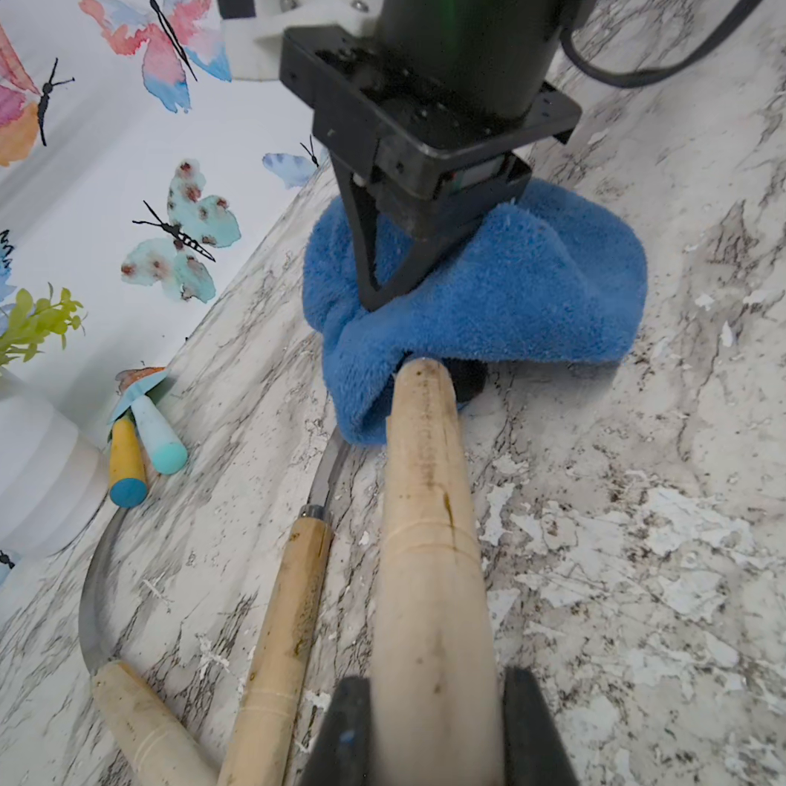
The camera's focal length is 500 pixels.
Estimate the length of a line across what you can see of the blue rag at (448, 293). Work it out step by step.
Physical span ≈ 14.2 cm
Edges: (321, 334), (633, 234)
Apparent span = sqrt((633 - 321)^2 + (334 - 234)^2) = 328 px
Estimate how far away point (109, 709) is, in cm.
24.8
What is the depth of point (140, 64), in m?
0.510
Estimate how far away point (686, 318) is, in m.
0.218
